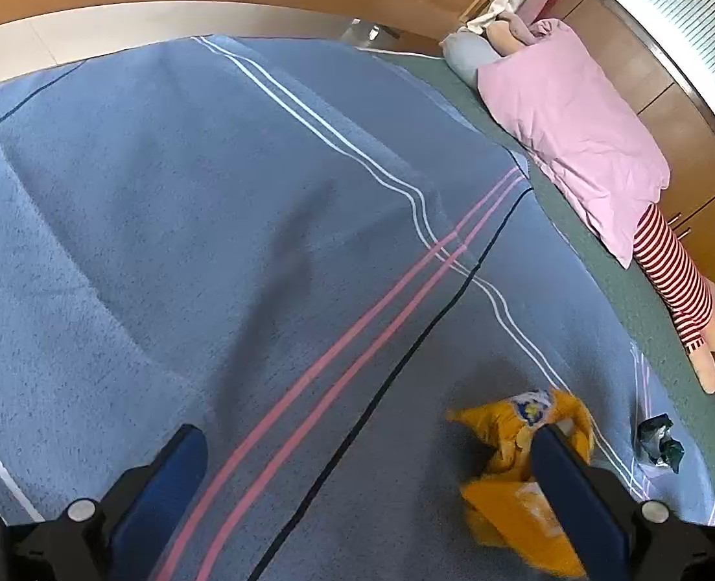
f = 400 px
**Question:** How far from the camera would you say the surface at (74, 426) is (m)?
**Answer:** Close to 0.113 meters.

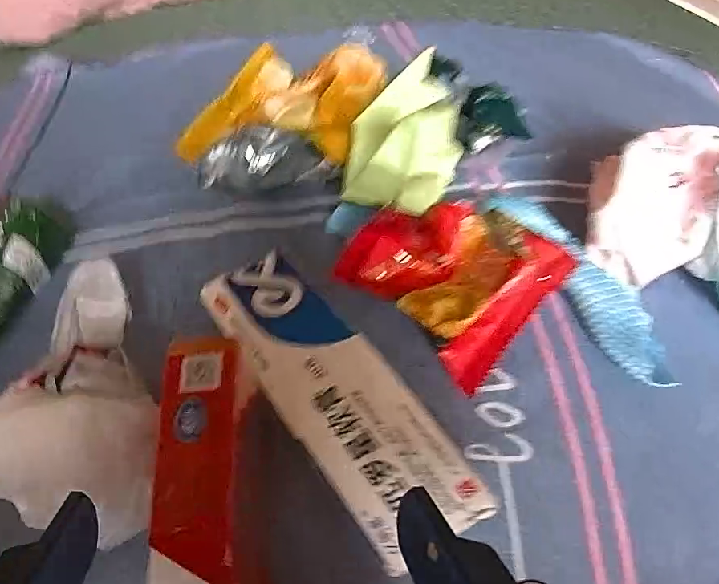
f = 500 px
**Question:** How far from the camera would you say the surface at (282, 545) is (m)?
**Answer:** Close to 0.153 meters.

